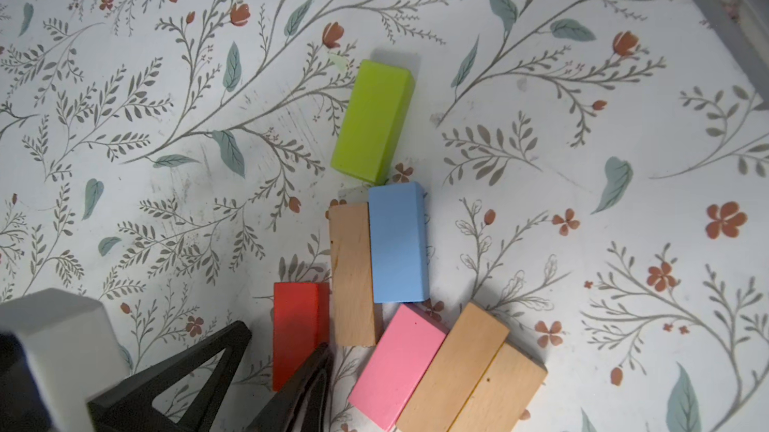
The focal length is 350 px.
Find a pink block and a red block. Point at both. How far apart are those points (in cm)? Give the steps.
Pink block: at (411, 342), depth ≈ 18.5 cm
Red block: at (300, 326), depth ≈ 20.1 cm
Difference across the image ≈ 6.4 cm
Depth difference = 20.1 − 18.5 = 1.6 cm
Distance = √(difference across the image² + depth difference²) = √(6.4² + 1.6²) = 6.6 cm
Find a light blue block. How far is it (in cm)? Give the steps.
Pixel: (397, 219)
Opposite edges: (371, 244), (425, 241)
Size in the image = √((425 − 371)² + (244 − 241)²) = 54 px
Real size ≈ 3.1 cm
Depth = focal length × real size / size in the image = 350 × 3.1 / 54 = 20.1 cm
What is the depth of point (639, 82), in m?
0.174
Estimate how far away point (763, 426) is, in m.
0.156
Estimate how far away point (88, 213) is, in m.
0.269
